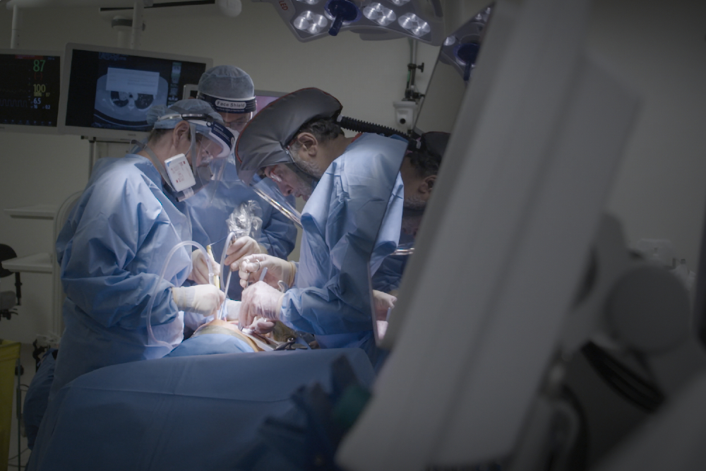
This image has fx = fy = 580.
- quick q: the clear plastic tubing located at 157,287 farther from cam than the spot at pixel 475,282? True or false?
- True
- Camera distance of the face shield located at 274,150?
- 1.84m
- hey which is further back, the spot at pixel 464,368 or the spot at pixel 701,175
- The spot at pixel 701,175
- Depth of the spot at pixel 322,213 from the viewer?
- 1.65m
